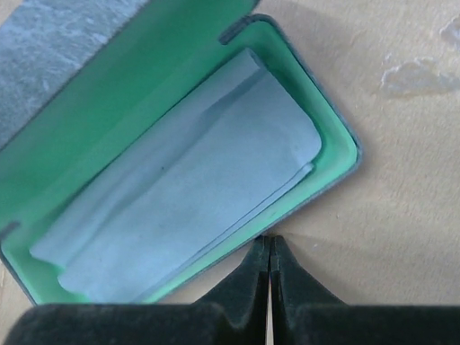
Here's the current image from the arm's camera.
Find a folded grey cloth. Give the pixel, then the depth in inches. 176,201, 5.8 inches
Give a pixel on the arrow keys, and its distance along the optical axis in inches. No arrow keys in this image.
